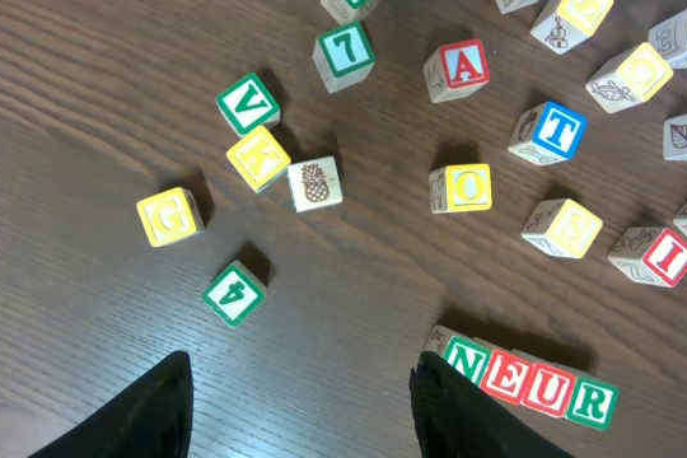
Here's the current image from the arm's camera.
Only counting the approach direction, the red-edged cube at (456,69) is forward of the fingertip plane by 0.21 metres.
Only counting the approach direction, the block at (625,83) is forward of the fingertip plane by 0.22 metres.
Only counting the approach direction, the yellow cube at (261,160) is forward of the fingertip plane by 0.18 metres.
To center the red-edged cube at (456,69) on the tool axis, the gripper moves 0.10 metres to the right and 0.05 metres up.
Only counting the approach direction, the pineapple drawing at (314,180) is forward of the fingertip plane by 0.18 metres.
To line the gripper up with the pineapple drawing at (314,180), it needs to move 0.01 metres to the right.
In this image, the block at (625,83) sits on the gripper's right.
